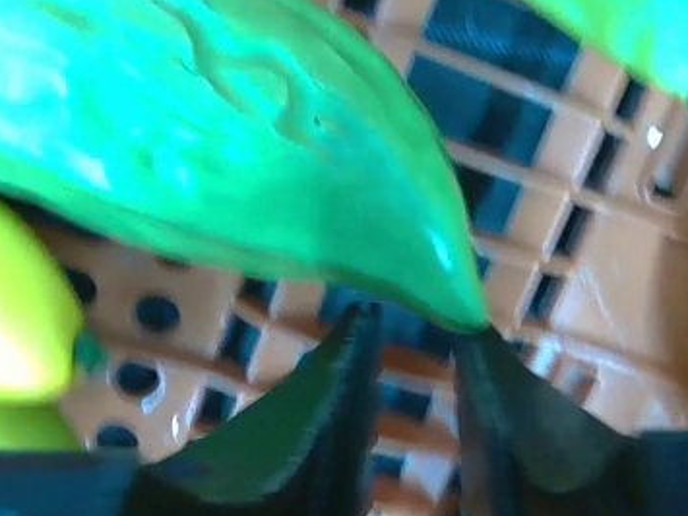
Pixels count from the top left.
Query: For pixel column 433, row 398 and pixel column 99, row 165, whose distance to the camera is larger?
Result: pixel column 433, row 398
Query: Let me know the depth of pixel column 528, row 39. Measure in inches. Just the number.
Result: 5.8
Query: What depth does the camera see pixel column 632, row 371 at? Measure in inches. Just the number.
Result: 6.6
Query: distance from pixel column 268, row 315 to pixel column 99, row 165? Measure in inches. Just the number.
Result: 2.2
Query: For this image, determine the depth of pixel column 314, row 161. Measure in inches. Just the number.
Result: 4.9
Query: For this image, determine the depth of pixel column 553, row 421. Measure in inches. Just the number.
Result: 3.4
Query: Work out how far pixel column 268, row 315 is from the camera's viewpoint. Measure in inches. Just the number.
Result: 6.4
